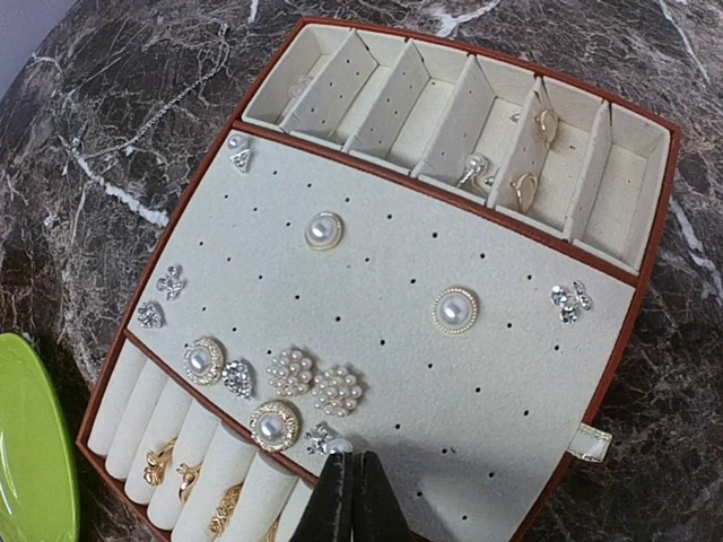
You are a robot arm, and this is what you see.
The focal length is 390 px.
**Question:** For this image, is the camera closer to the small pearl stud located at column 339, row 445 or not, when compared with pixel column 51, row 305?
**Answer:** Yep.

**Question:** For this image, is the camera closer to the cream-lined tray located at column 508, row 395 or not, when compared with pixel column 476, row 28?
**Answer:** Yep.

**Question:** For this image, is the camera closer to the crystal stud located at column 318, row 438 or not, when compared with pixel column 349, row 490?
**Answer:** Nope.

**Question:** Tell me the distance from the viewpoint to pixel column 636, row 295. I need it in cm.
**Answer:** Close to 8.6 cm.

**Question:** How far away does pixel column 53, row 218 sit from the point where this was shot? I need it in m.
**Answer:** Close to 0.197 m.

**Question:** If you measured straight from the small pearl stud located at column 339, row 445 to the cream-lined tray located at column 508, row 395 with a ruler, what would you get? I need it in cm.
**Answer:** About 4.8 cm.

